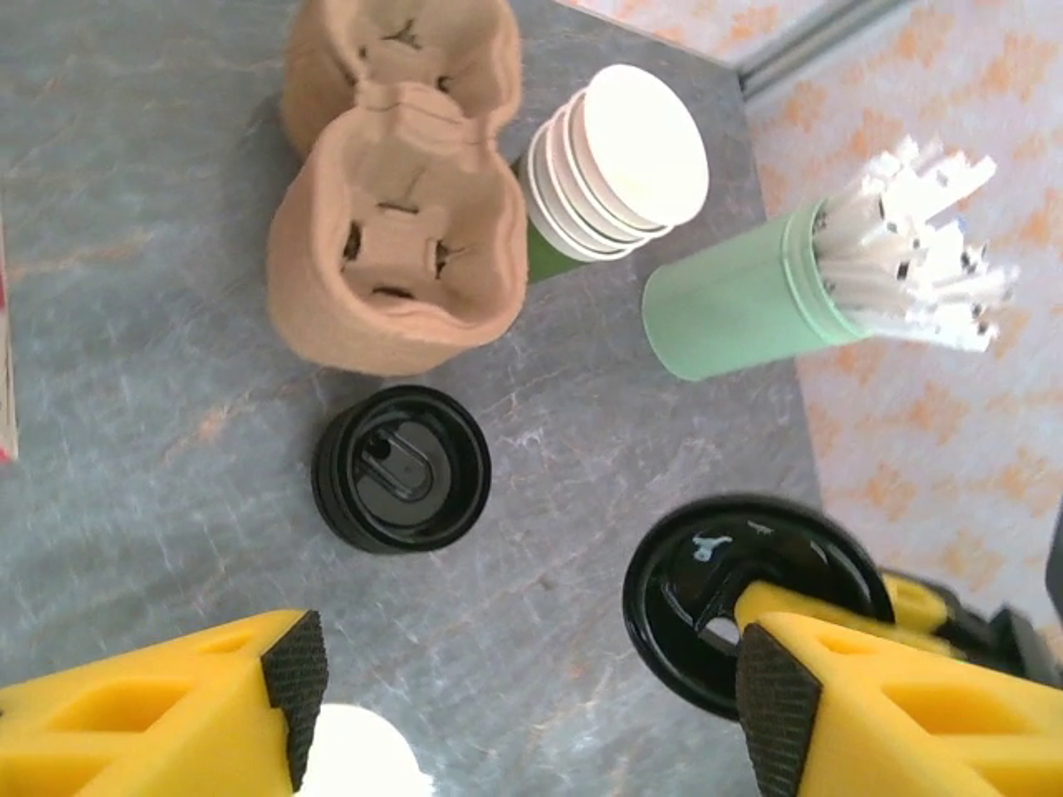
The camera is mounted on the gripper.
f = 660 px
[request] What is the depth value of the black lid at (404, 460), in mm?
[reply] 358 mm
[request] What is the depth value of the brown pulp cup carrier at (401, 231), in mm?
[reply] 335 mm
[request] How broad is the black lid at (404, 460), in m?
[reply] 0.096 m
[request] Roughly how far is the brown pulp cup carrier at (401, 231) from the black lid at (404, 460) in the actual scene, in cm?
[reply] 12.2 cm
